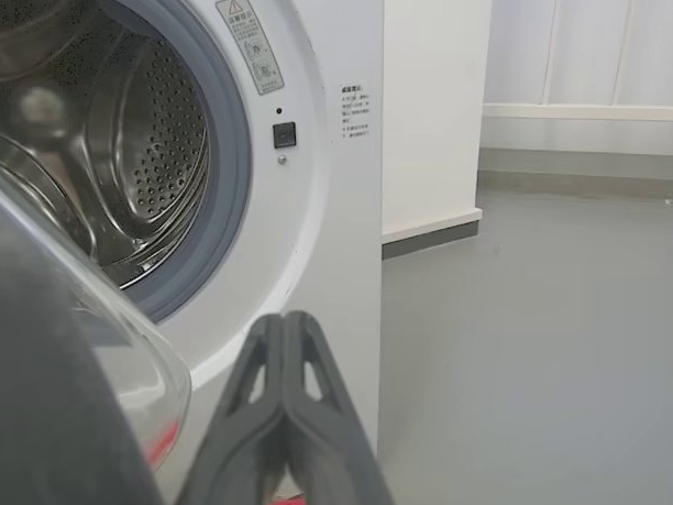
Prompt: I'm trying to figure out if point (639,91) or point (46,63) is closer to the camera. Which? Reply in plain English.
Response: The closer one is point (46,63).

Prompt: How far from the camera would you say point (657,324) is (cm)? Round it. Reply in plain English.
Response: Its depth is about 107 centimeters.

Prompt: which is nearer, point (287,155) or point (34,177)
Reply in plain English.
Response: It's point (287,155).

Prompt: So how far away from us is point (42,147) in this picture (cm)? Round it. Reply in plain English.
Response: Its depth is about 75 centimeters.

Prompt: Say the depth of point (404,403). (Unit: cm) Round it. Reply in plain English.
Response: Estimated at 88 centimeters.

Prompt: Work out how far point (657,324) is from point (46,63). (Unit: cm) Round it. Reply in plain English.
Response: Close to 115 centimeters.

